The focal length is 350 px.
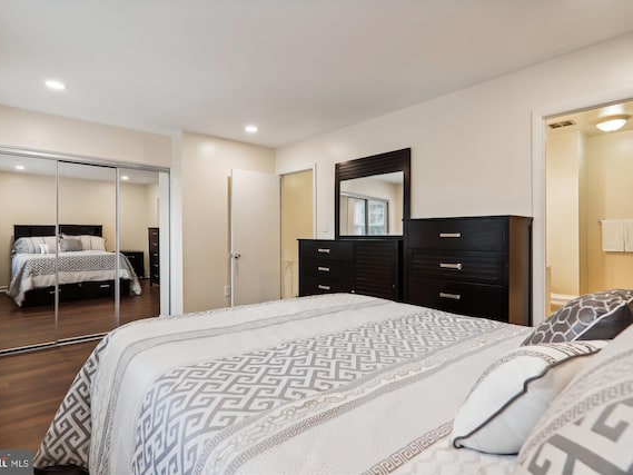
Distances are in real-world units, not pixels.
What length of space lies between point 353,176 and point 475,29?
6.57ft

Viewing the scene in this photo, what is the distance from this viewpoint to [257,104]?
3.39 meters

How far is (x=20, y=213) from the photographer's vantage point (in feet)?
11.4

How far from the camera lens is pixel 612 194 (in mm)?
4284

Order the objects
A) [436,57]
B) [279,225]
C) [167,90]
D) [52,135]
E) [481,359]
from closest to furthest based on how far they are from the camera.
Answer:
1. [481,359]
2. [436,57]
3. [167,90]
4. [52,135]
5. [279,225]

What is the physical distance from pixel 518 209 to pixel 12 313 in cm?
480

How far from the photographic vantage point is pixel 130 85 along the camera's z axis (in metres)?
2.94

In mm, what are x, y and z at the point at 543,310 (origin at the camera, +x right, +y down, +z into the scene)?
(1705, 552, 2633)

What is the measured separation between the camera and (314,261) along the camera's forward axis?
398cm

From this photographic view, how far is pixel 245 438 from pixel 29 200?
4.00m

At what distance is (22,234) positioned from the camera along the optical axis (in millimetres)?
3480

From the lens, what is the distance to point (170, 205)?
4.47 metres

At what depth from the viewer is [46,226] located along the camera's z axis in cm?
361

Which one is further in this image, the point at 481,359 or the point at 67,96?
the point at 67,96

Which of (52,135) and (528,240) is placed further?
(52,135)

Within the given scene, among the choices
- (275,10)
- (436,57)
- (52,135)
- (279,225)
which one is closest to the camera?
(275,10)

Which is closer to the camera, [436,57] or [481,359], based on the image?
[481,359]

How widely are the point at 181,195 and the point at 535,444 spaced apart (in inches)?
169

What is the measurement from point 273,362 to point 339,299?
115 cm

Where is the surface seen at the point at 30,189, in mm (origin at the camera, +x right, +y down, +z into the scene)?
(-2931, -491, 3529)

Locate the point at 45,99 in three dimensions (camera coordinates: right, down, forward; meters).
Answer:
(-2.54, -1.29, 3.23)

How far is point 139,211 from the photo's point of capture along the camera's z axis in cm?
424

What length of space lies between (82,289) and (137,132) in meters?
1.93
